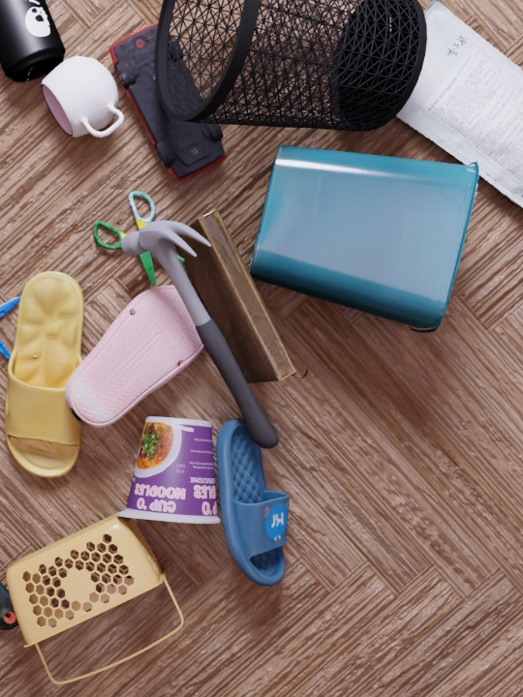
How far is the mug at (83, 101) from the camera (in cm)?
107.0
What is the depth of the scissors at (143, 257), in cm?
112.0
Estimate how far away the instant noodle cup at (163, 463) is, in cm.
109.9
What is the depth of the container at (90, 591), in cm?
110.0
